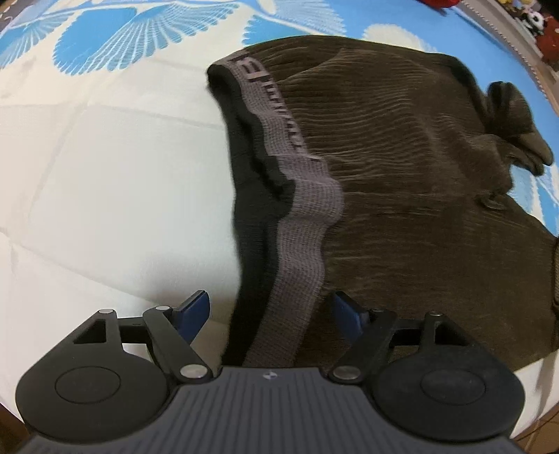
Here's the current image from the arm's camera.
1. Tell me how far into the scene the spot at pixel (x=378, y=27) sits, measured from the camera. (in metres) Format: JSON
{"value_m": 0.297}
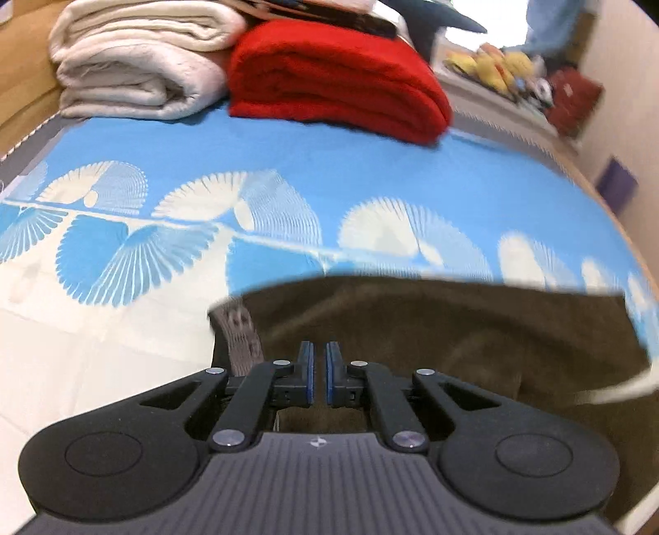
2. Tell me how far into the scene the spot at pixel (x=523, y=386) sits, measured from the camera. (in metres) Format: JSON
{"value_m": 0.320}
